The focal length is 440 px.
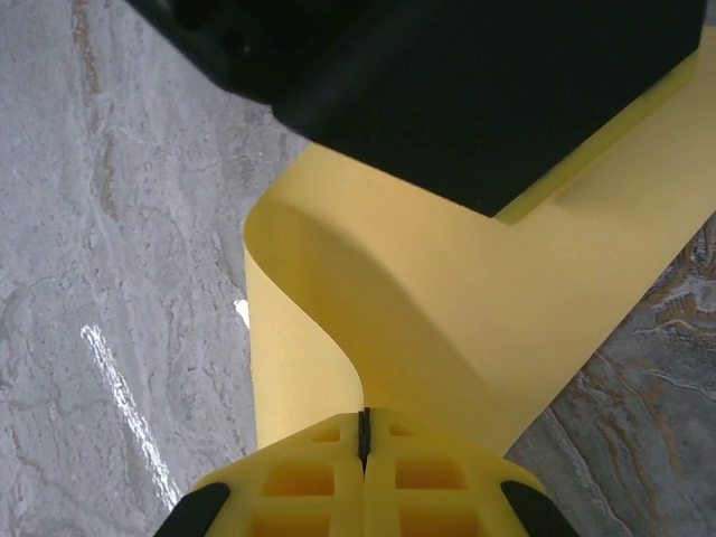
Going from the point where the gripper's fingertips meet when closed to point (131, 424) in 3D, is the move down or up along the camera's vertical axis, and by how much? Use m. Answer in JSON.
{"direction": "down", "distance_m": 0.019}

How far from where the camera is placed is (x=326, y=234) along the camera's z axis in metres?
0.130

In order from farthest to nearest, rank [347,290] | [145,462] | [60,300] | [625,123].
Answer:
[60,300] > [145,462] > [347,290] > [625,123]

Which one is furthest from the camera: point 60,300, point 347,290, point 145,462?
point 60,300

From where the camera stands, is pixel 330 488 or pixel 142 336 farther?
pixel 142 336

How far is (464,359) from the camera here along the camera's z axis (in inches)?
4.39

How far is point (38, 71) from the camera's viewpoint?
19.0cm

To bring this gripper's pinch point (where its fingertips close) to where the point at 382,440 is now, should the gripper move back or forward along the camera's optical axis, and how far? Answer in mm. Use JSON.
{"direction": "back", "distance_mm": 17}

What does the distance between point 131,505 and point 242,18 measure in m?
0.162

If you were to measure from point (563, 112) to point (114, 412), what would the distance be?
0.167m

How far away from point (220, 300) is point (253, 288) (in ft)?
0.067

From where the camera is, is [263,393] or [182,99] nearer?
[263,393]

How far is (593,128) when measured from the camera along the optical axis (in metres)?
0.062

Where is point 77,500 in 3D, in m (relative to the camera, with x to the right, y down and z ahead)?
(-0.103, 0.085, 0.158)

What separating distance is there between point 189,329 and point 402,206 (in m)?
0.082

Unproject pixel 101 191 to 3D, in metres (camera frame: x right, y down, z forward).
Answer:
(-0.100, -0.030, 0.168)

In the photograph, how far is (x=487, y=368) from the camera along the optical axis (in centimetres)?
10.9

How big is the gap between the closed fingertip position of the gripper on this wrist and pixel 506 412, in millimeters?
38

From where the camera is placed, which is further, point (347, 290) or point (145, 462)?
point (145, 462)

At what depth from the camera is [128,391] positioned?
0.505ft

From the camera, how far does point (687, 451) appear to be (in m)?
0.094

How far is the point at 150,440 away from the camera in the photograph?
0.486 feet

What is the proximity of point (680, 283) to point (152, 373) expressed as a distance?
0.515 feet

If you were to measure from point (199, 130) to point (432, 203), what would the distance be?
89 millimetres

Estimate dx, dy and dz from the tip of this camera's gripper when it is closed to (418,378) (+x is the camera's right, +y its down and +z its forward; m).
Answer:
(0.015, -0.006, 0.023)

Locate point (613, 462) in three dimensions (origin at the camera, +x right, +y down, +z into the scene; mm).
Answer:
(58, 44, 99)

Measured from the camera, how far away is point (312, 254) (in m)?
0.131
